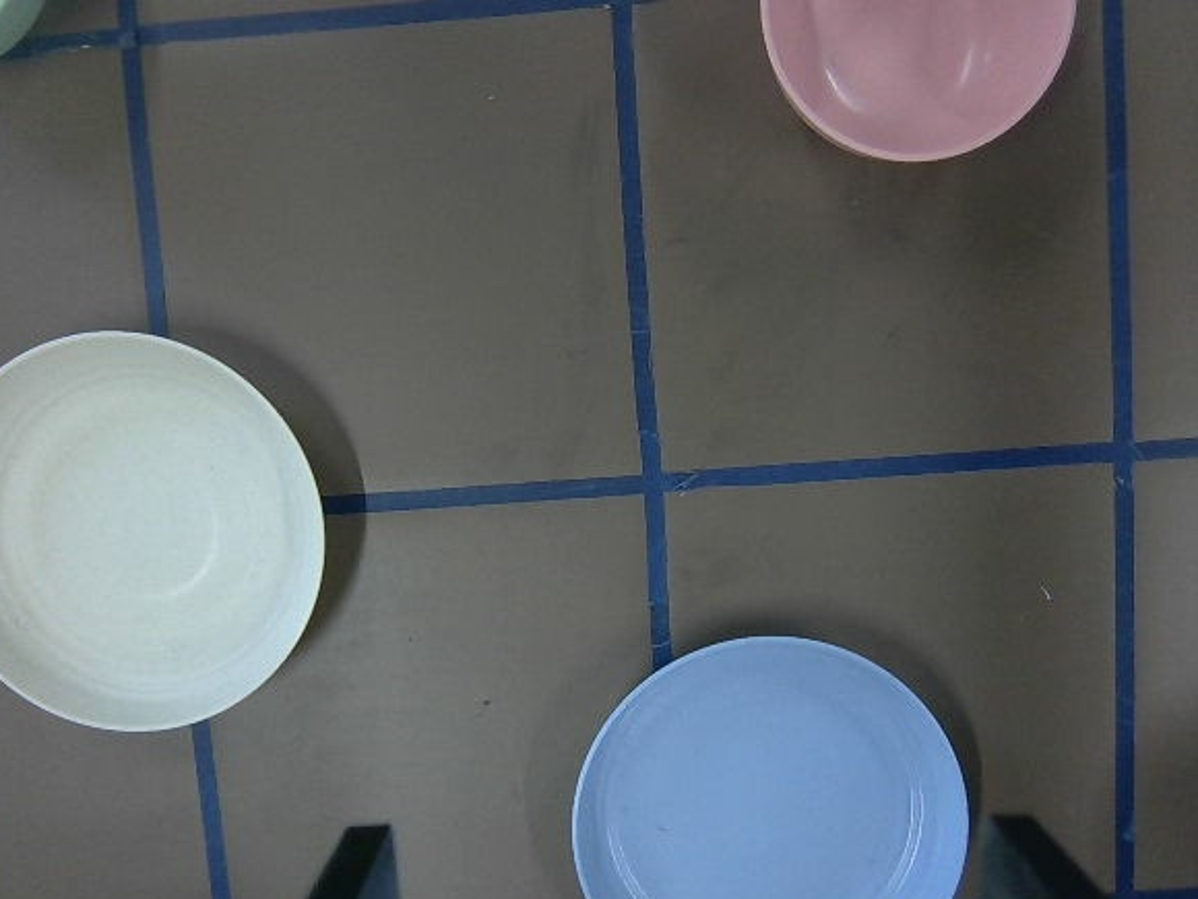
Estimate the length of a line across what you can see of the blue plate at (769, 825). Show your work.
True size ≈ 20.3 cm
Opposite edges: (573, 814), (967, 814)
Size in pixels = 967 - 573 = 394 px
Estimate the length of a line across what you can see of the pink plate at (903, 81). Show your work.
True size ≈ 11.9 cm
Opposite edges: (779, 80), (1050, 80)
Size in pixels = 1050 - 779 = 271 px
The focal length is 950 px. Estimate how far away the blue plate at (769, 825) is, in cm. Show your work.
Distance from the camera = focal length × true size / size in pixels = 950 × 20.3 / 394 = 48.9 cm
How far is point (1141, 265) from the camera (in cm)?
47.7
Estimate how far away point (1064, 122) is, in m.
0.471
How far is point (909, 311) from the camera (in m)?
0.482
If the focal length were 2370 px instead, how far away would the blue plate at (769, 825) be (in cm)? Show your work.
Distance from the camera = focal length × true size / size in pixels = 2370 × 20.3 / 394 = 122.1 cm
